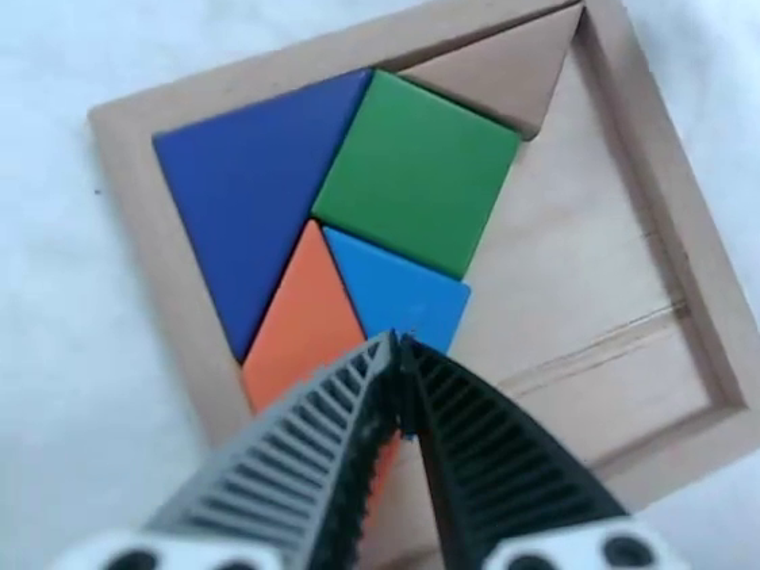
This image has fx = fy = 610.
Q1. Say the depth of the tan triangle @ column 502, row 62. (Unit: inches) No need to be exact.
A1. 6

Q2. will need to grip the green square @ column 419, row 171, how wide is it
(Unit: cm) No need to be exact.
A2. 4

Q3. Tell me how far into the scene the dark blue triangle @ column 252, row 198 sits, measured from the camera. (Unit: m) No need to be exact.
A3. 0.13

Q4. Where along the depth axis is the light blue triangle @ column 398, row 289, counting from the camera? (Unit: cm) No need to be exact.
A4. 13

